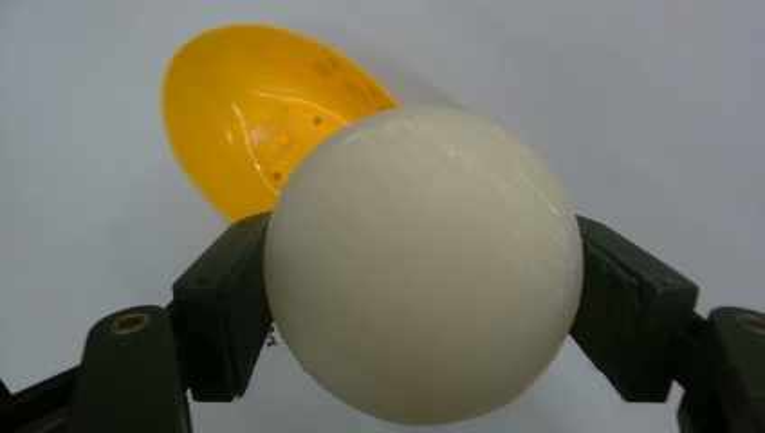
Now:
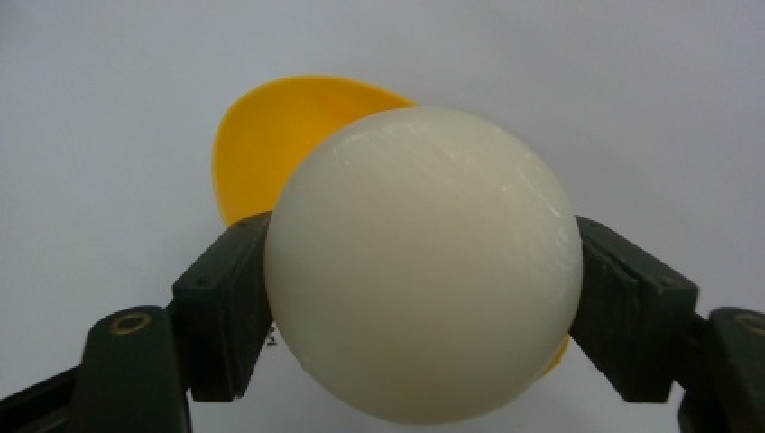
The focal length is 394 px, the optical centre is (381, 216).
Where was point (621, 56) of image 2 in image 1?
[523, 21]
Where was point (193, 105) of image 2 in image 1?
[161, 63]
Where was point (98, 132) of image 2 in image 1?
[77, 87]
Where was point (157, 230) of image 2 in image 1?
[126, 169]
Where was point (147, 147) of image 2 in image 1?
[119, 99]
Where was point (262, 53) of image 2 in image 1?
[222, 18]
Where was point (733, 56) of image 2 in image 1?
[612, 22]
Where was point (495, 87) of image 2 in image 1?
[417, 47]
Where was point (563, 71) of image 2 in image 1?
[474, 33]
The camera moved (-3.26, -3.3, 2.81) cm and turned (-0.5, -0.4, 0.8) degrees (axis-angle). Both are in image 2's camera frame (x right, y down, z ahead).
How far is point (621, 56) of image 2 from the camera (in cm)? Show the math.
In image 1: (523, 21)
Lens distortion: small
Corrected for the turn = (523, 21) rotated by (0.5, 0.4, -0.8) degrees = (524, 14)
Parallax in x = 524 − 621 = -97 px
Pixels from centre = 524 − 381 = 143 px
Depth = (focal length × move right − pixels from centre × move ahead) / parallax = (394 × (-3.26) − 143 × 2.81) / (-97) = (-1284.44 − 401.83) / (-97) = -1686.27 / (-97) = 17.4 cm
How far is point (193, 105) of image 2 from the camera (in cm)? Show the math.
In image 1: (161, 63)
Lens distortion: small
Corrected for the turn = (161, 63) rotated by (0.5, 0.4, -0.8) degrees = (162, 63)
Parallax in y = 63 − 105 = -42 px
Pixels from centre = 63 − 216 = -153 px
Depth = (focal length × move down − pixels from centre × move ahead) / parallax = (394 × (-3.3) − (-153) × 2.81) / (-42) = (-1300.2 − (-429.93)) / (-42) = -870.27 / (-42) = 20.7 cm
